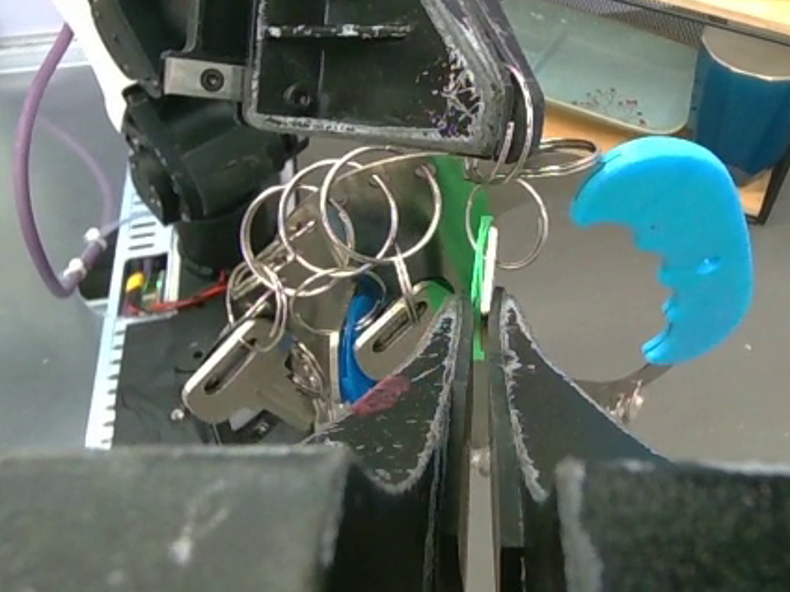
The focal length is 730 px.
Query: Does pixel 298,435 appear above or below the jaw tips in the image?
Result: Pixel 298,435 appears below the jaw tips in the image.
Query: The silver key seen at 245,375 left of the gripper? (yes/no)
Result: yes
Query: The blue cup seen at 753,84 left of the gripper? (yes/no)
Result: no
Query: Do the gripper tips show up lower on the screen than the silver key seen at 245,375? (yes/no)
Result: No.
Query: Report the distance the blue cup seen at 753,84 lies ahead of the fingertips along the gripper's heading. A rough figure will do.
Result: The blue cup seen at 753,84: 0.30 meters.
